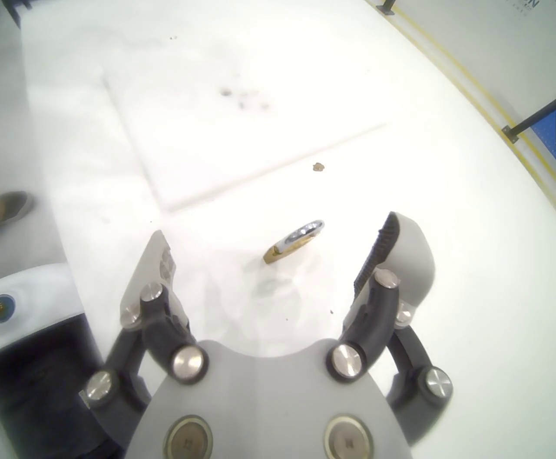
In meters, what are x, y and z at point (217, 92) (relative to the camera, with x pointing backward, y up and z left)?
(-0.237, 0.147, 0.065)

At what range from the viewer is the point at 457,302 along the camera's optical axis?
205 mm

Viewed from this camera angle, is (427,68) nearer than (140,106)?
No

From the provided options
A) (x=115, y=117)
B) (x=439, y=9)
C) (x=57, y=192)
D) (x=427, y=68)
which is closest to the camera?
(x=57, y=192)

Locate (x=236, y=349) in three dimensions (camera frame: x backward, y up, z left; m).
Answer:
(-0.161, -0.101, 0.029)

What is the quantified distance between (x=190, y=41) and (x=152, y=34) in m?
0.048

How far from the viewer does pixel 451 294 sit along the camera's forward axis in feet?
0.679

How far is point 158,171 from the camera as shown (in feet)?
0.639

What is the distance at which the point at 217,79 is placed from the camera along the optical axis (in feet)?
0.801

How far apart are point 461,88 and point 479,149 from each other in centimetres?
173.2

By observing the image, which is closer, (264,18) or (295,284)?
(295,284)

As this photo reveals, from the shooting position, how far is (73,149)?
0.187 m

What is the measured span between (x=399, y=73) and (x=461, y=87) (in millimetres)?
1740

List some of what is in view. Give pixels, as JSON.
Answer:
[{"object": "brass lock", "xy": [294, 243]}]

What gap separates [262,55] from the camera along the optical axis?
273 millimetres

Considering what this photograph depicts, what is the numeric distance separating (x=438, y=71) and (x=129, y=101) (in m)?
0.492

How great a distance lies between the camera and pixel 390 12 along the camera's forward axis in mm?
1632

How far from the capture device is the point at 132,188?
18.6cm
